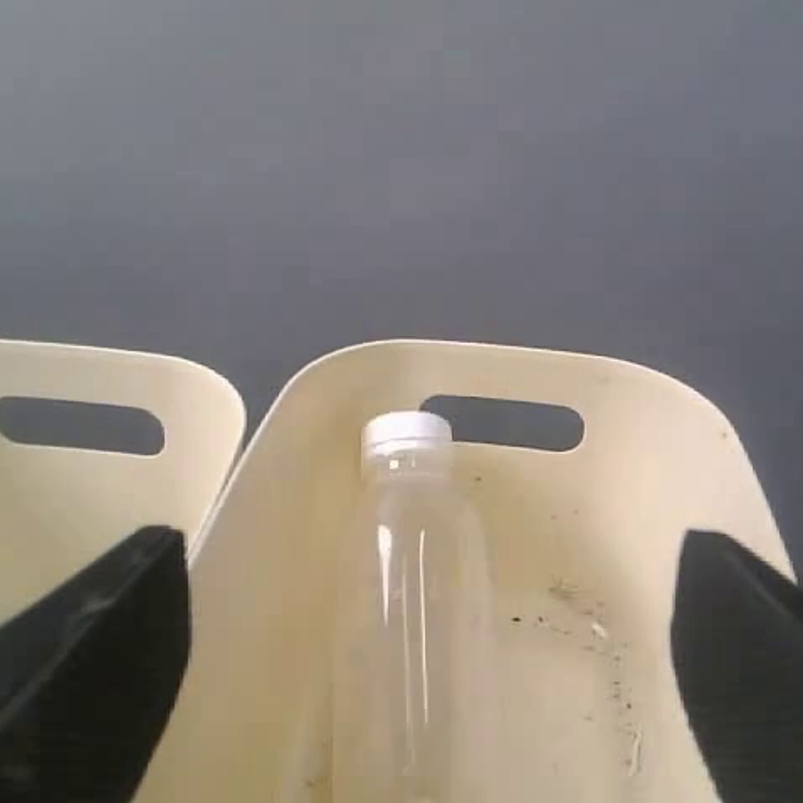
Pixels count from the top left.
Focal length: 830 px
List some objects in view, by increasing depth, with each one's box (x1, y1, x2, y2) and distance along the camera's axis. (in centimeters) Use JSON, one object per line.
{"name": "clear plastic bottle", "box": [333, 412, 499, 803], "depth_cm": 37.1}
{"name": "cream plastic bin", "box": [138, 341, 791, 803], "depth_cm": 39.3}

